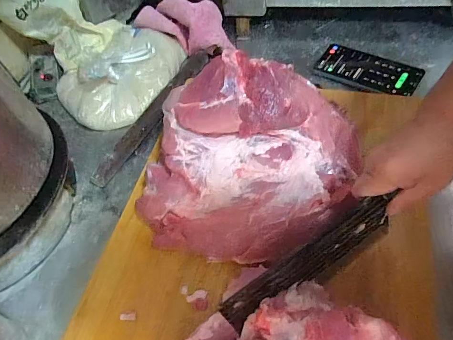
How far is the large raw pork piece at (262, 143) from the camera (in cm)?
40.8
